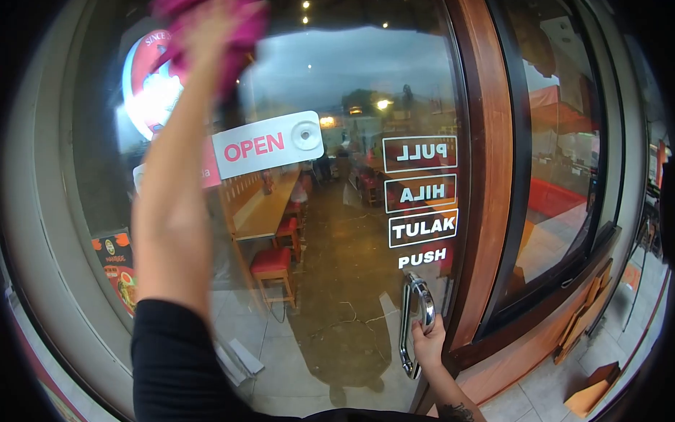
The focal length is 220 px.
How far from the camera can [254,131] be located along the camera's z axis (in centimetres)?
28.9

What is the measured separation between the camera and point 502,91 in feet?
0.83

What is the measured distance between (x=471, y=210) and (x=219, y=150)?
0.43 meters

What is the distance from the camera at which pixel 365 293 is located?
76.84 inches

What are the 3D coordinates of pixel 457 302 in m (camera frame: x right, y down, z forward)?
(0.267, 0.203, 0.414)

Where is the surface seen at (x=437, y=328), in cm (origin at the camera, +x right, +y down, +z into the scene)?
(18.4, 21.5, 34.1)

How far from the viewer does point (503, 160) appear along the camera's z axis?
292 mm

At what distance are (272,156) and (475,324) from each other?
1.900 feet

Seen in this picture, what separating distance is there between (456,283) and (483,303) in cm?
9.8

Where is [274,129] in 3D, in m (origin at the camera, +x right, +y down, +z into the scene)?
(-0.090, -0.115, 0.292)

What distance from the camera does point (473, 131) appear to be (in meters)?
0.30

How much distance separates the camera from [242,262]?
157.8 cm

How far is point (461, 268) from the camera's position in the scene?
396mm

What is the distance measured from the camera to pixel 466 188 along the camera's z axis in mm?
354

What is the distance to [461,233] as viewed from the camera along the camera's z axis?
1.272ft
